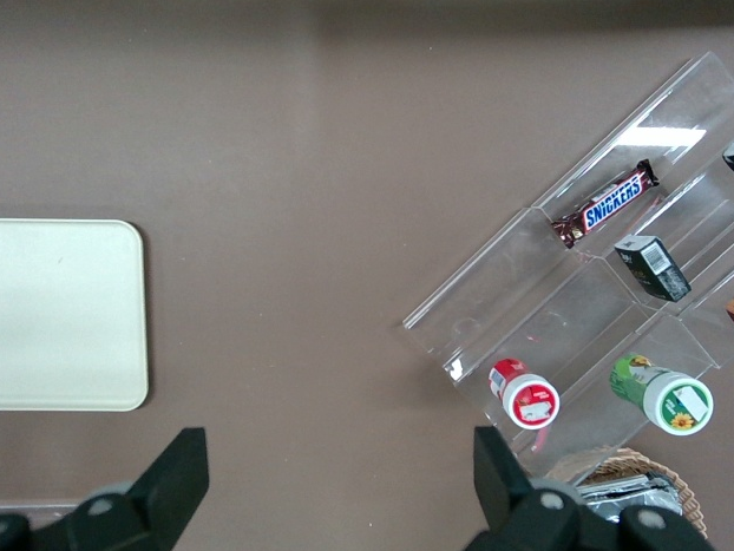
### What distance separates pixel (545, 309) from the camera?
608mm

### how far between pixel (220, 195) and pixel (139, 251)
127mm

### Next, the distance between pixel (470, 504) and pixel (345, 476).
177mm

